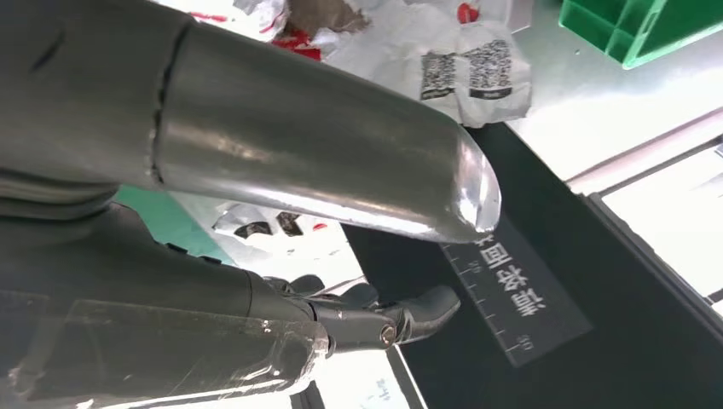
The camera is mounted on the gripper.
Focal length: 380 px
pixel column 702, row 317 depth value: 0.213 m
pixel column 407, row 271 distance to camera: 0.266 m
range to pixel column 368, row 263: 0.277 m
